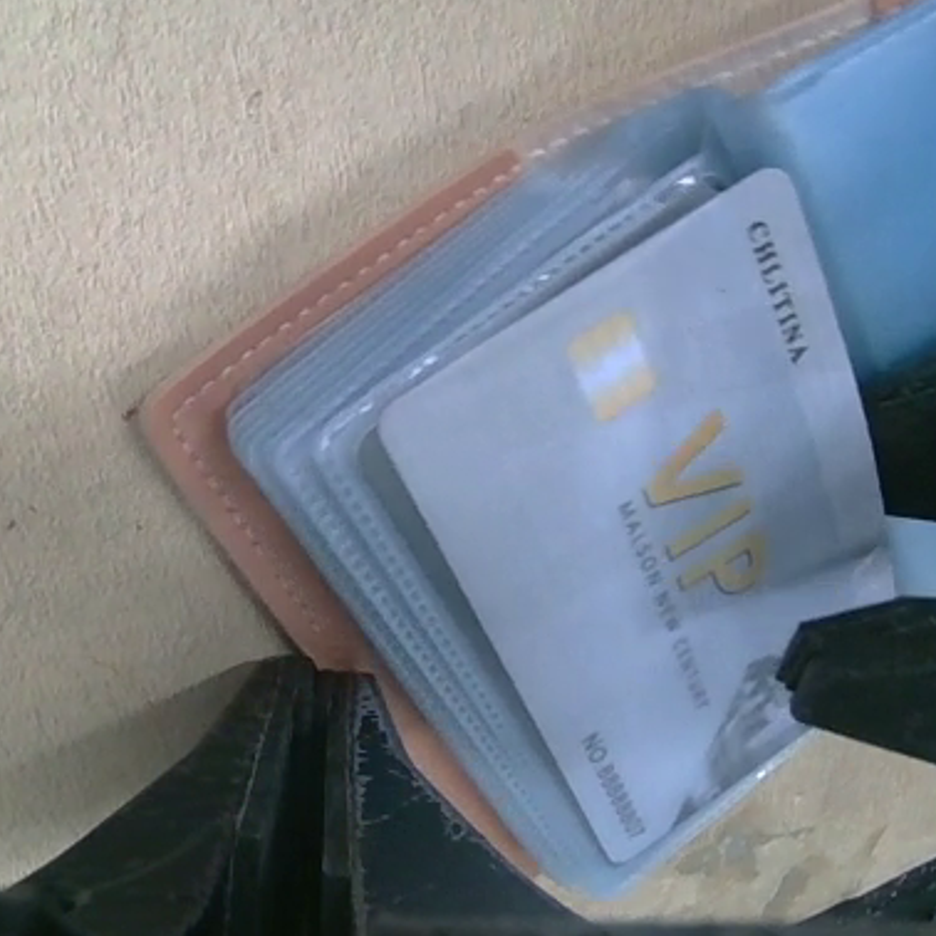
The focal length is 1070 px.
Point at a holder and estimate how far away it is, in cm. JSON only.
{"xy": [214, 456], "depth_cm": 13.2}
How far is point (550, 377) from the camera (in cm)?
11.7
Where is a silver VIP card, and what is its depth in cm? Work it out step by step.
Pixel: (635, 570)
Opposite edges: (486, 633), (866, 425)
Size in pixels = sqrt((866 - 486)^2 + (633 - 425)^2) = 433 px
Actual size: about 5.4 cm
Depth = focal length * actual size / size in pixels = 1070 * 5.4 / 433 = 13.3 cm
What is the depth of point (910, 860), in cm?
22.1
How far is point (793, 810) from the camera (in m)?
0.202
